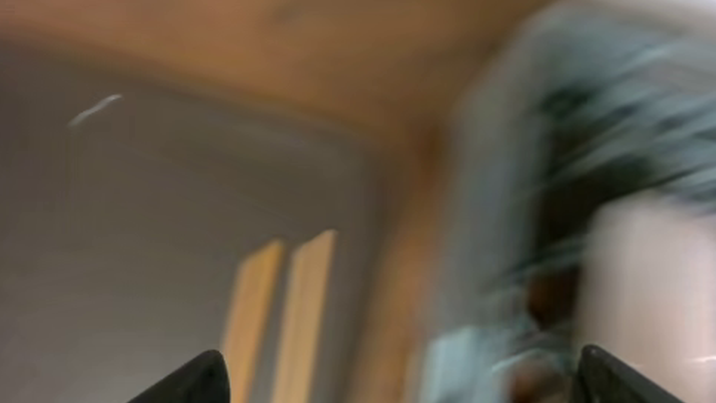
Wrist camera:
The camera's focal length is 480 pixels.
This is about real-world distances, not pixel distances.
**Kindly provide the distance between the spot at [229, 362] and the spot at [175, 317]. Use a full sentence.**
The segment joining the spot at [229, 362] and the spot at [175, 317] has a length of 0.039 m.

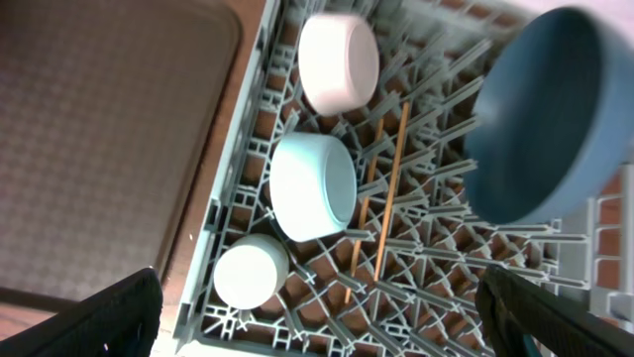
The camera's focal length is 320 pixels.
**Kindly provide the distance between the spot at [71, 27] and the spot at [536, 136]. Use a full sentence.**
The segment joining the spot at [71, 27] and the spot at [536, 136] has a length of 0.554 m.

